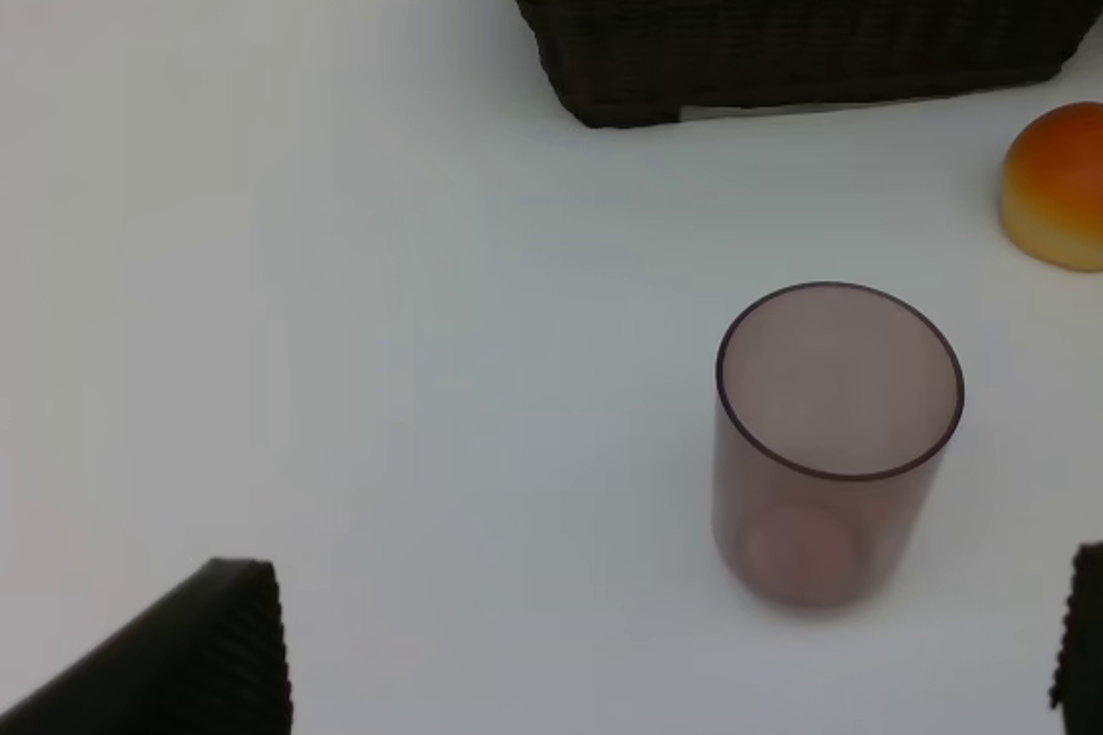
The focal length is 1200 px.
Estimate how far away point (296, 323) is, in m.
0.467
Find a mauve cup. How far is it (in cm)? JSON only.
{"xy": [838, 379], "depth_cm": 38.2}
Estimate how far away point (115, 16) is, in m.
0.589
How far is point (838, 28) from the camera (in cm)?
49.7
